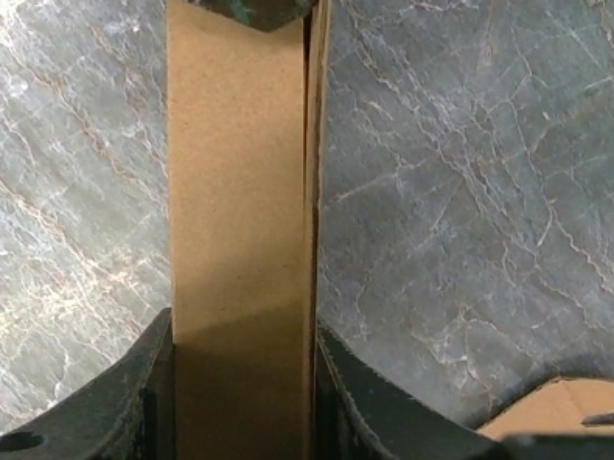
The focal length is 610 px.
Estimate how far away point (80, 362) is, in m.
0.218
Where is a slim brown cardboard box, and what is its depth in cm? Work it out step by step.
Location: (246, 89)
Edge pixels: (172, 246), (315, 252)
Size in pixels = √((315 - 172)² + (252 - 246)²) = 143 px
Physical size ≈ 2.7 cm
Distance = focal length × physical size / size in pixels = 610 × 2.7 / 143 = 11.5 cm
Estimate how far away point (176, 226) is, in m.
0.114
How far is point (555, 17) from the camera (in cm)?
19.5
